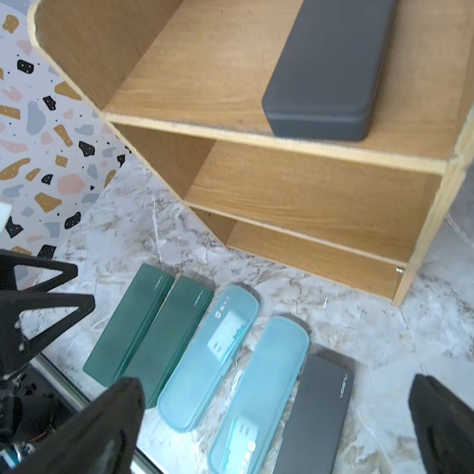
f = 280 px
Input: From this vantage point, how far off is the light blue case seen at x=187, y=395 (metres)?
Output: Estimated at 0.440 metres.
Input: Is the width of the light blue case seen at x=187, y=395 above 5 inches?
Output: no
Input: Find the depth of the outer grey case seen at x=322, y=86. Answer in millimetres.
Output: Estimated at 176 millimetres.
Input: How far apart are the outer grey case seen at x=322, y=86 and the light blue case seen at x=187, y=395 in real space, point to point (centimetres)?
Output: 44.9 centimetres
